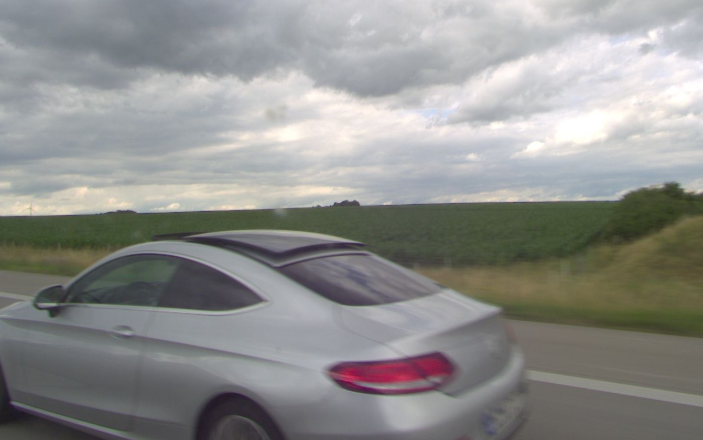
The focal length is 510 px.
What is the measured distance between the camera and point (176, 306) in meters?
2.90

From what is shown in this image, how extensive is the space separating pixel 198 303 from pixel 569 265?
23195 mm

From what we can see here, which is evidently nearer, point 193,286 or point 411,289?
point 411,289

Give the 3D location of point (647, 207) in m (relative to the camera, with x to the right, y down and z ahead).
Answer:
(22.21, -0.89, 36.81)

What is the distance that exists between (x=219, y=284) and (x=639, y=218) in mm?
39703

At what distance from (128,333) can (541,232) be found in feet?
146

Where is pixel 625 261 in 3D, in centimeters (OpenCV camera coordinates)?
(1413, 208, 2542)

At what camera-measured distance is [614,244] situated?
3560cm

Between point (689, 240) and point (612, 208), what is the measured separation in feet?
78.2

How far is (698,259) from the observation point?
19762mm

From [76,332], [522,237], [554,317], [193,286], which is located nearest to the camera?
[193,286]

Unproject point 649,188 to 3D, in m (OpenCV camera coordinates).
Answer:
(25.92, -2.67, 42.54)

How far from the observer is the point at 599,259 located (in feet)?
84.1

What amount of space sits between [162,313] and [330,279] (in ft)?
2.85

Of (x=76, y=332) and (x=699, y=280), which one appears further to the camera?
(x=699, y=280)

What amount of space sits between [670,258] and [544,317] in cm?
1624

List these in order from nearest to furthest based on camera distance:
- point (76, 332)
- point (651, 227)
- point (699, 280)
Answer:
point (76, 332) → point (699, 280) → point (651, 227)

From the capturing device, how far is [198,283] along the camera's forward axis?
9.82ft

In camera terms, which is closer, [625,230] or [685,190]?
[625,230]

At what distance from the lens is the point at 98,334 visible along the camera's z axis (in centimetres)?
330

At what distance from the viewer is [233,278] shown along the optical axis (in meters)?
2.94

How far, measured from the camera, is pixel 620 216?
3647cm

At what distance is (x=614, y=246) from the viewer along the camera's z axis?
3501cm
